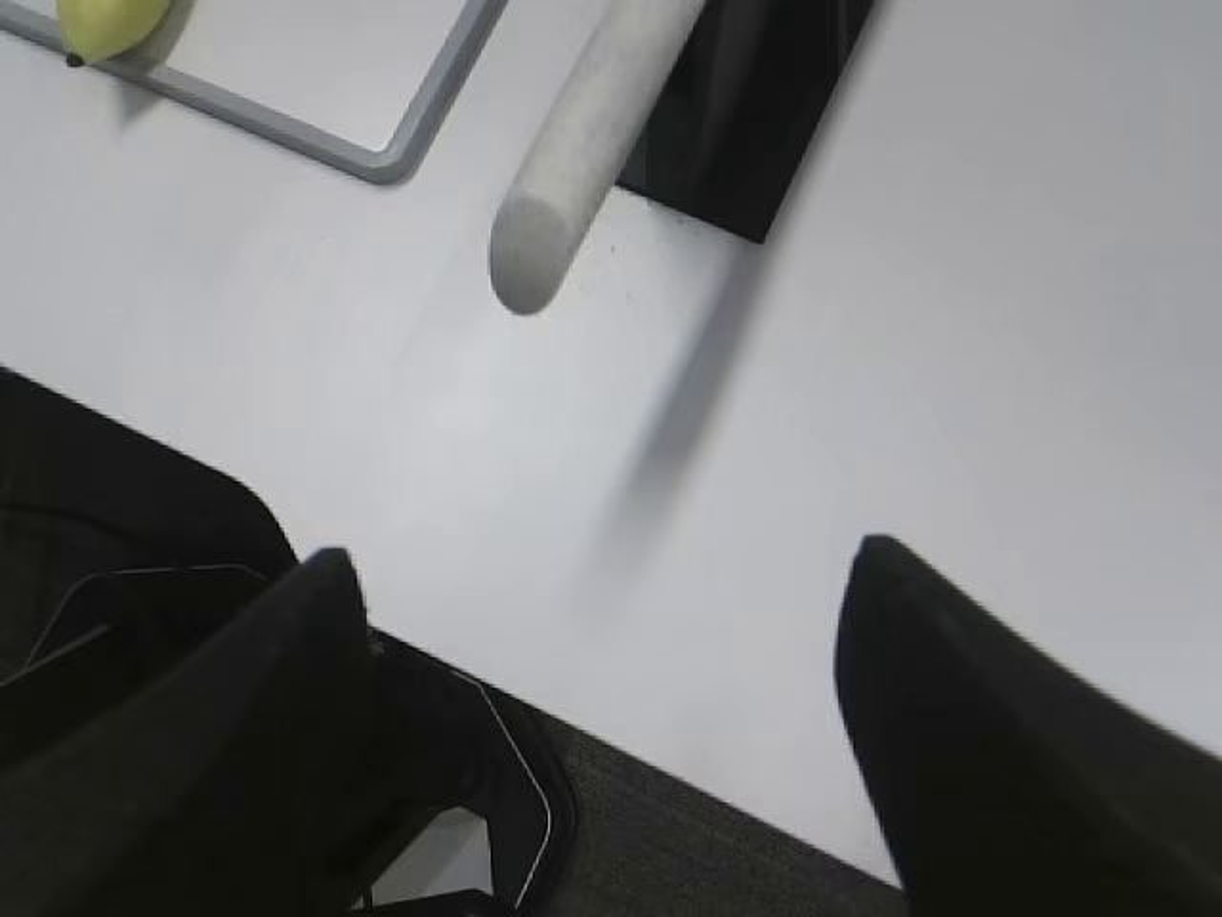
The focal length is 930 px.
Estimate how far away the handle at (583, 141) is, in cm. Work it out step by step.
Physical size ≈ 1.9 cm
Opposite edges: (546, 122), (622, 162)
Apparent size = √((622 - 546)² + (162 - 122)²) = 86 px
Distance = focal length · physical size / apparent size = 930 · 1.9 / 86 = 20.5 cm
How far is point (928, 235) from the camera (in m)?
0.350
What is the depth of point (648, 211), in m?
0.355
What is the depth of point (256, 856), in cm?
8.7
